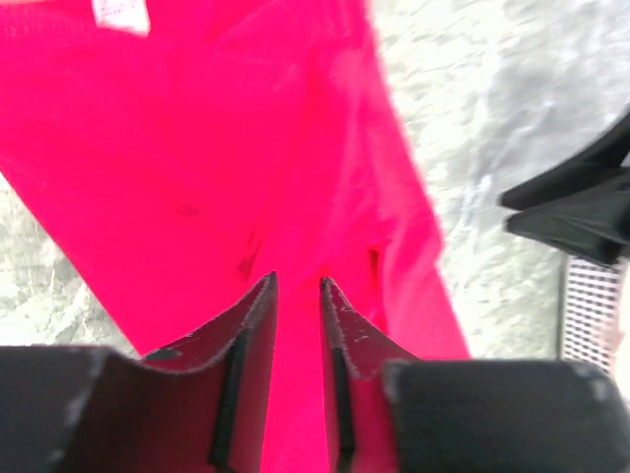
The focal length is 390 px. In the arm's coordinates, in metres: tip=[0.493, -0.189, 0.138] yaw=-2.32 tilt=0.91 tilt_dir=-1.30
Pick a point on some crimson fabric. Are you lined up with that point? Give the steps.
Crimson fabric: pixel (211, 153)
Where the gripper would land, going straight down: (206, 245)
Error right in the image: about 0.003 m
Error up in the image: about 0.056 m
Image right, in the arm's axes = (cos(yaw), sin(yaw)) = (cos(-2.32), sin(-2.32)) = (-0.681, -0.732)
Image up, in the arm's axes = (-sin(yaw), cos(yaw)) = (0.732, -0.681)
Move = error right * image right + error up * image up = 0.003 * (-0.681, -0.732) + 0.056 * (0.732, -0.681) = (0.039, -0.040) m
Target = tip + move = (0.493, -0.189) + (0.039, -0.040) = (0.532, -0.229) m
Length of the move = sqrt(0.039^2 + (-0.040)^2) = 0.056 m
Lined up (within 0.02 m)? 0.056 >= 0.02, so no
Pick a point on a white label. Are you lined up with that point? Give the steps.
White label: pixel (128, 15)
Where the gripper would land, going straight down: (206, 245)
Error right in the image: about -0.041 m
Error up in the image: about 0.125 m
Image right, in the arm's axes = (cos(yaw), sin(yaw)) = (cos(-2.32), sin(-2.32)) = (-0.681, -0.732)
Image up, in the arm's axes = (-sin(yaw), cos(yaw)) = (0.732, -0.681)
Move = error right * image right + error up * image up = -0.041 * (-0.681, -0.732) + 0.125 * (0.732, -0.681) = (0.119, -0.055) m
Target = tip + move = (0.493, -0.189) + (0.119, -0.055) = (0.612, -0.244) m
Length of the move = sqrt(0.119^2 + (-0.055)^2) = 0.131 m
Lined up (within 0.02 m)? 0.131 >= 0.02, so no
